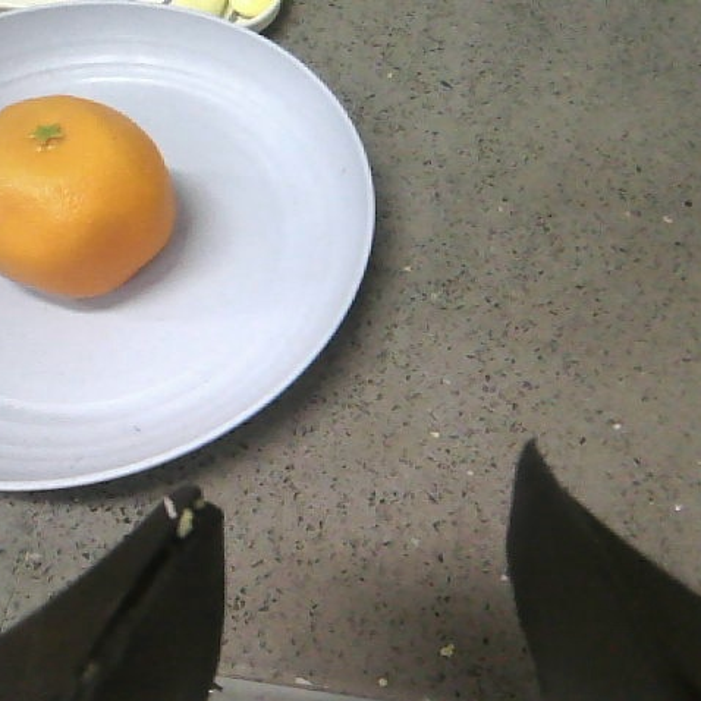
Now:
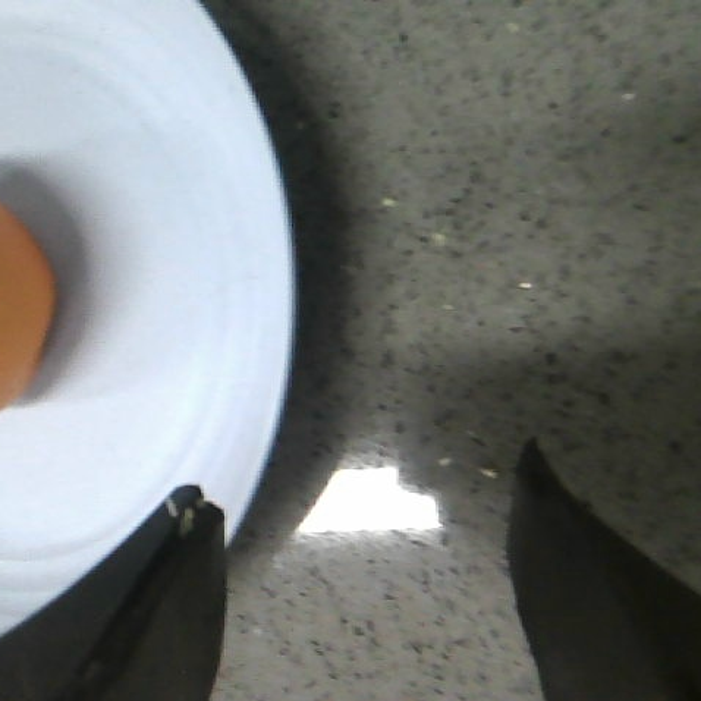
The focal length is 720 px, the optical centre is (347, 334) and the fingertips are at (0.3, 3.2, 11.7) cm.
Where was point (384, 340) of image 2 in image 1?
[384, 343]
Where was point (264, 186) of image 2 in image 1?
[343, 230]
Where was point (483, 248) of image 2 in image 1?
[460, 309]
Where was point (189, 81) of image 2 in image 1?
[310, 161]
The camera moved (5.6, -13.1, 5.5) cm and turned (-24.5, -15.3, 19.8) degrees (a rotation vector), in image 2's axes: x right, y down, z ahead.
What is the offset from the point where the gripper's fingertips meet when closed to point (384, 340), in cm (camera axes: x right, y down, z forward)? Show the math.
Same point in image 1: (384, 343)
Lens distortion: small
Without the rotation = (384, 343) rotated by (24.5, 15.3, -19.8) degrees = (539, -40)
Parallax in y = -40 − 340 = -380 px
Pixels from centre = -40 − 334 = -374 px
Depth = (focal length × move down − pixels from centre × move ahead) / parallax = (720 × (-13.1) − (-374) × 5.5) / (-380) = (-9432 − (-2057)) / (-380) = -7375 / (-380) = 19.4 cm
Right of the camera = (x − centre x) × depth / focal length = (384 − 347) × 19.4 / 720 = 1.0 cm
Down from the camera = (y − centre y) × depth / focal length = (340 − 334) × 19.4 / 720 = 0.2 cm
Offset = (right, down, depth) − fingertips = (1.0, 0.2, 19.4) − (0.3, 3.2, 11.7) = (0.7, -3.0, 7.7) cm
Would closing now pinch that exact spot? no
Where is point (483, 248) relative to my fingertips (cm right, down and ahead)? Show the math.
Same point in image 1: (460, 309)
Lens distortion: small
Without the rotation = (460, 309) rotated by (24.5, 15.3, -19.8) degrees = (620, -124)
Parallax in y = -124 − 248 = -372 px
Pixels from centre = -124 − 334 = -458 px
Depth = (focal length × move down − pixels from centre × move ahead) / parallax = (720 × (-13.1) − (-458) × 5.5) / (-372) = (-9432 − (-2519)) / (-372) = -6913 / (-372) = 18.6 cm
Right of the camera = (x − centre x) × depth / focal length = (483 − 347) × 18.6 / 720 = 3.5 cm
Down from the camera = (y − centre y) × depth / focal length = (248 − 334) × 18.6 / 720 = -2.2 cm
Offset = (right, down, depth) − fingertips = (3.5, -2.2, 18.6) − (0.3, 3.2, 11.7) = (3.2, -5.4, 6.9) cm
Would closing now pinch that exact spot? no
